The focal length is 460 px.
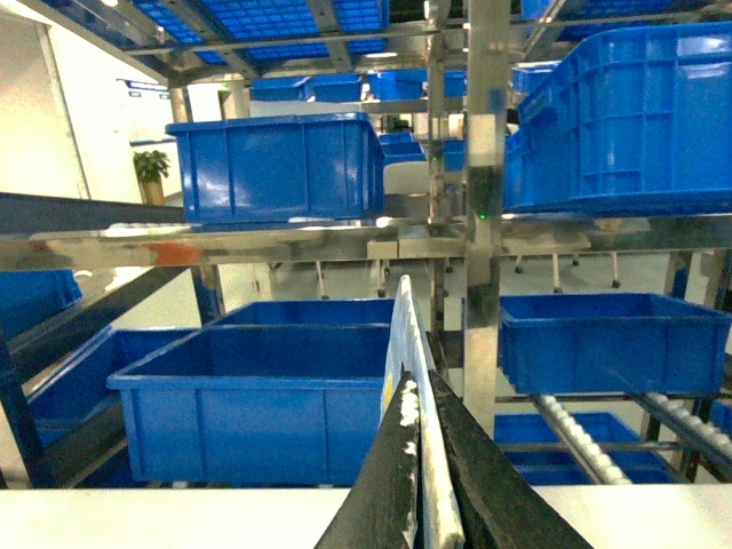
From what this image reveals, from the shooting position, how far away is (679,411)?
0.90 meters

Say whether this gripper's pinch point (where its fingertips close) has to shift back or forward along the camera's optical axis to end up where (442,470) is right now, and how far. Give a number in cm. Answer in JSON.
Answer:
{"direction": "back", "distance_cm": 2.5}

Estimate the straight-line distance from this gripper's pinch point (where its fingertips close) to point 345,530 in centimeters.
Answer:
4.4

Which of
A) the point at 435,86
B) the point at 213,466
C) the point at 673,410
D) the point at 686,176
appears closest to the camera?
the point at 686,176

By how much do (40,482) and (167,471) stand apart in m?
0.17

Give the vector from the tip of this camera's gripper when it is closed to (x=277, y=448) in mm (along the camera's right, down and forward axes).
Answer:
(-156, 225, 581)

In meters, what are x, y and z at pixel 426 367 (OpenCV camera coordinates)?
(0.010, 0.018, 0.097)

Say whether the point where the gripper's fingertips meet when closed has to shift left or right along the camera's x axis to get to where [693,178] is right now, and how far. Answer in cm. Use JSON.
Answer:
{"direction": "right", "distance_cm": 31.2}

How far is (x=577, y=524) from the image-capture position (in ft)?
1.74

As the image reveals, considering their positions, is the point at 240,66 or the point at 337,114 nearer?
the point at 337,114

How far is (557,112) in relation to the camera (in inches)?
21.24

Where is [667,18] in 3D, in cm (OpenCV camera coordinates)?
(54.5, -49.6, 85.6)

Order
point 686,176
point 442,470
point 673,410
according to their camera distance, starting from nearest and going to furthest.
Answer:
point 442,470 < point 686,176 < point 673,410

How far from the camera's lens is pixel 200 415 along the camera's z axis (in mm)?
675

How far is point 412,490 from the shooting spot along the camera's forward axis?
0.07 meters

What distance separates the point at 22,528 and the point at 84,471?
220 mm

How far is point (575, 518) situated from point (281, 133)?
0.70 metres

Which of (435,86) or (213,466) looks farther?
(435,86)

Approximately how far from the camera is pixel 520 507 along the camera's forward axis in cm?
6.3

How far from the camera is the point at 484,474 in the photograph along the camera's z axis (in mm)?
68

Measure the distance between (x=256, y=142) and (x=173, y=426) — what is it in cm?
47.2

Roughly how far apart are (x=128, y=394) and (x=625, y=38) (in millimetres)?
769

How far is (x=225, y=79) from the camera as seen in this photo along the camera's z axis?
1.09 metres

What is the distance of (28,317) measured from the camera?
81.2 centimetres

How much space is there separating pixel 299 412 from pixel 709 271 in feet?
3.69

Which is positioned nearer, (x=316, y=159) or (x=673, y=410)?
(x=316, y=159)

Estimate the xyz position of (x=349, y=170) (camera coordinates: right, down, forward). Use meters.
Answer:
(-0.046, -0.189, 0.775)
